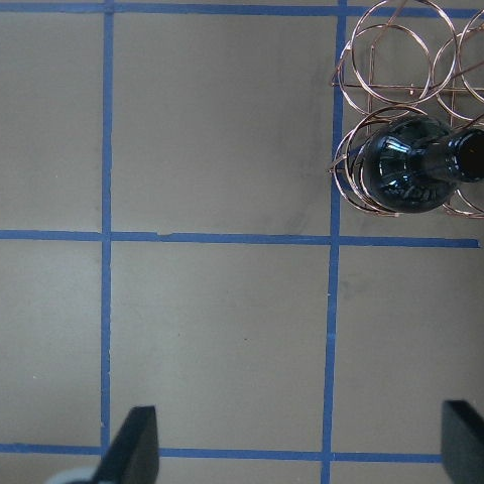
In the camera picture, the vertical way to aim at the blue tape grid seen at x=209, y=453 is down.
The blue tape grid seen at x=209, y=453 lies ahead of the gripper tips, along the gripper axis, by 0.34 m.
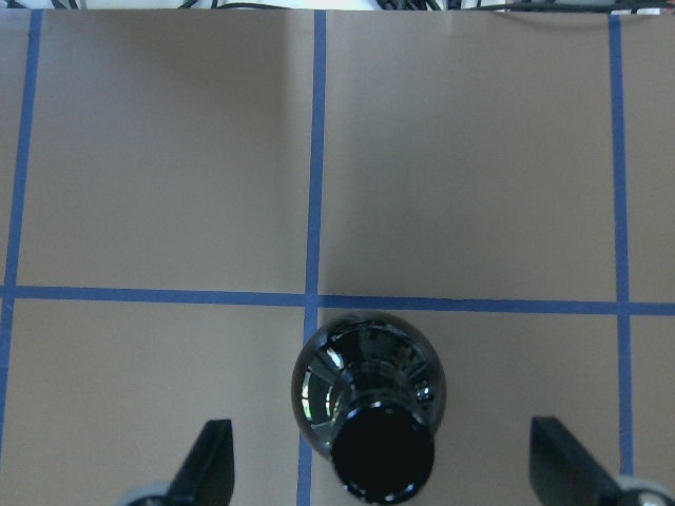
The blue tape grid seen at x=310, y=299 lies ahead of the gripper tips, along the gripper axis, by 0.22 m.
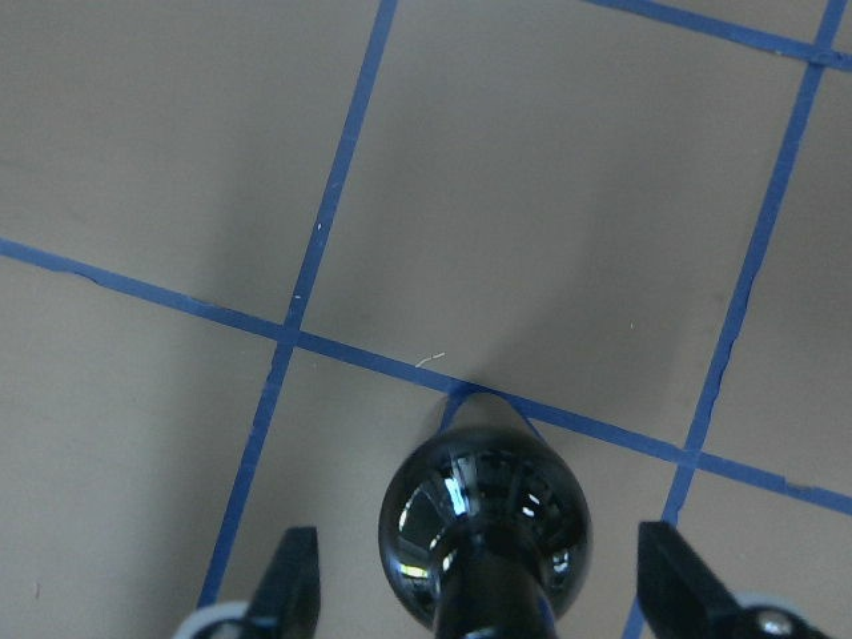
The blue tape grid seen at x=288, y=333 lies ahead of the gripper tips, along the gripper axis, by 0.21 m.
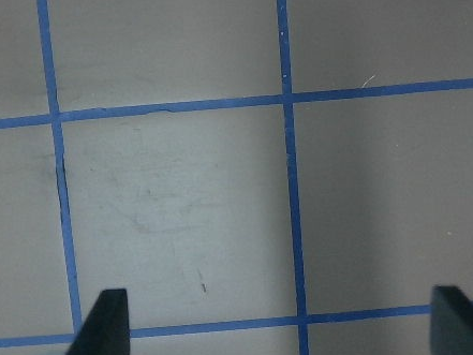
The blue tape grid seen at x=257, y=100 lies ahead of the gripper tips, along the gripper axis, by 0.36 m.
